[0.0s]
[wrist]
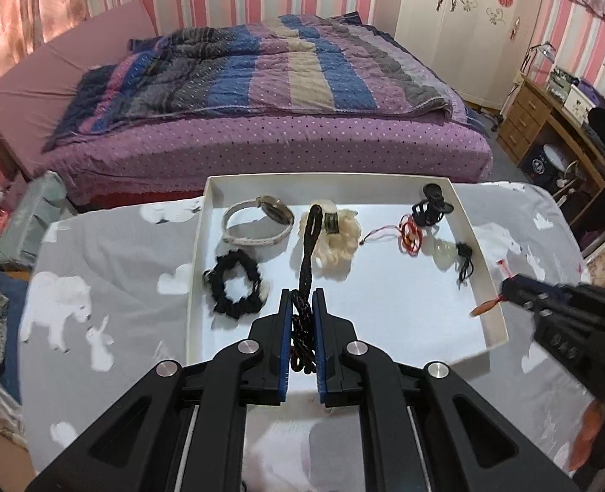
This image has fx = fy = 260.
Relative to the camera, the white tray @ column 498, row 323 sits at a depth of 23.0cm.
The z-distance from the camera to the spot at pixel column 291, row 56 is 108.1cm.
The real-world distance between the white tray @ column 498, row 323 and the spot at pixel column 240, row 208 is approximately 32.4cm.
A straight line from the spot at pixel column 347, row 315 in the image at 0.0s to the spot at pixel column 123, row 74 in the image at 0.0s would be 149.6cm long.
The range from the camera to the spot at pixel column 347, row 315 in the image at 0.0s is 25.7cm.
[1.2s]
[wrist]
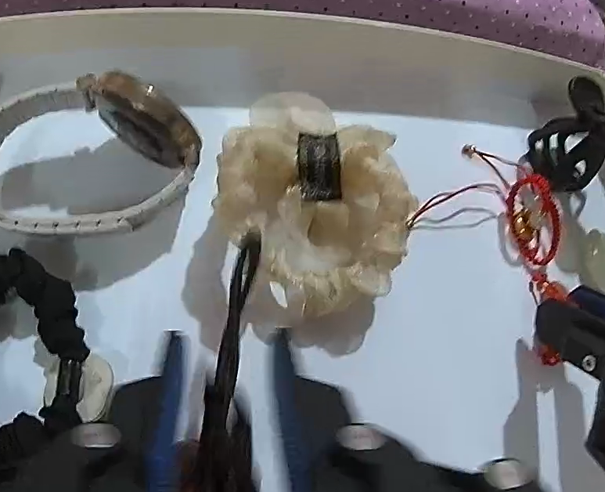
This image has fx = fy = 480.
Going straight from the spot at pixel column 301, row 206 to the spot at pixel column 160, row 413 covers 9.8cm.
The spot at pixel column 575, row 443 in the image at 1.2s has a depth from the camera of 16.6cm.
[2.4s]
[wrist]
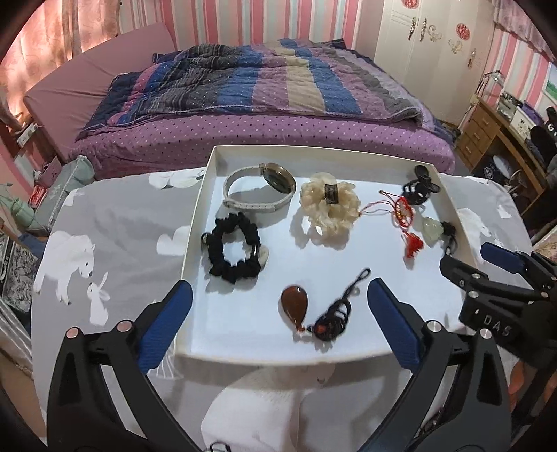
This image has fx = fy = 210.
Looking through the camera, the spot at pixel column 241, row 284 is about 19.6cm away.
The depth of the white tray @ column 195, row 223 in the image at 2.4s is 19.7cm.
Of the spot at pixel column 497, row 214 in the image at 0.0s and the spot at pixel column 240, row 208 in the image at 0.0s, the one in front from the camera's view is the spot at pixel column 240, row 208 in the image at 0.0s.
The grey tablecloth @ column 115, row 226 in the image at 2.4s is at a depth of 22.0cm.
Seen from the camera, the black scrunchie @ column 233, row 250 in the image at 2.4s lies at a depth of 21.4cm.
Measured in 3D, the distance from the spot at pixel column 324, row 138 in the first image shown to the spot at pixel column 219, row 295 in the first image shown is 76.2cm.
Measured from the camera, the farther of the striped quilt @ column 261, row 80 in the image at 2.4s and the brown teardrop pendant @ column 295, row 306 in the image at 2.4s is the striped quilt.
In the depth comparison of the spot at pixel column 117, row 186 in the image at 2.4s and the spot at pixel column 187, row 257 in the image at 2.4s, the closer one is the spot at pixel column 187, row 257 in the image at 2.4s.
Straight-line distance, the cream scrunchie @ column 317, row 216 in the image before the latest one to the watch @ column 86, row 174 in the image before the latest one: 8.5cm.
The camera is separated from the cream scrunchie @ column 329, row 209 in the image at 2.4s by 23.5cm.
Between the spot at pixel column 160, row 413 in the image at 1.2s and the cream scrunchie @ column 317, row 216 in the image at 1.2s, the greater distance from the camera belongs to the cream scrunchie @ column 317, row 216 in the image at 1.2s.
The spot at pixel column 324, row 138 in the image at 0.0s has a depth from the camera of 85.8cm.
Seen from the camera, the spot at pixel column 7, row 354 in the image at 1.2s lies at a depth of 13.2cm.
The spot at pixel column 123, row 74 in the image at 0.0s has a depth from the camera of 89.8cm.
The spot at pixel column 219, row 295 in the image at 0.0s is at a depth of 23.9cm.
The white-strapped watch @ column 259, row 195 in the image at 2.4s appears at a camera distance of 25.4cm.
